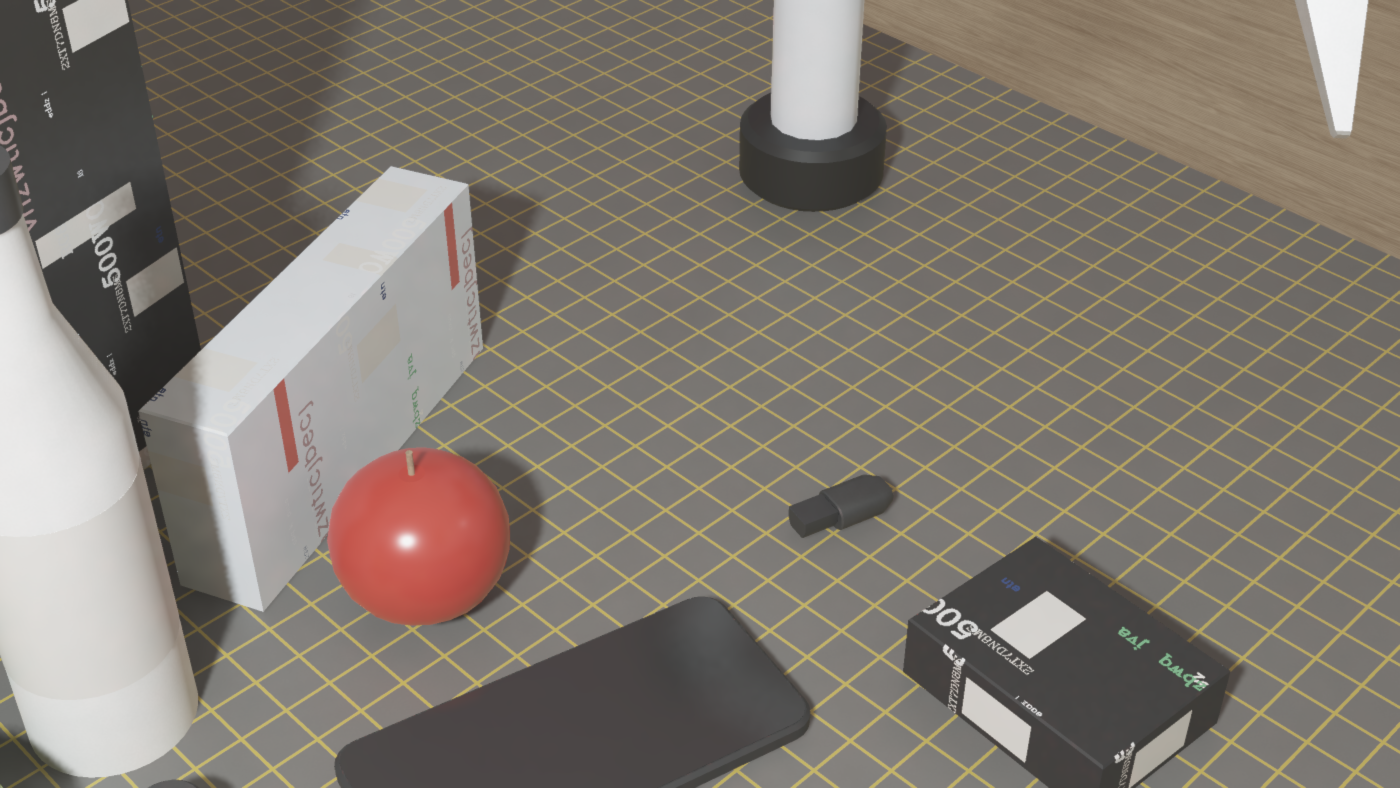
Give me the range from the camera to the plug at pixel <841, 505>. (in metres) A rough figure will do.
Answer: 0.74
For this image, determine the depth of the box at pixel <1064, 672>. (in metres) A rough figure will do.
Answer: 0.65
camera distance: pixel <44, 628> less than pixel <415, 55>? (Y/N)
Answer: Y.
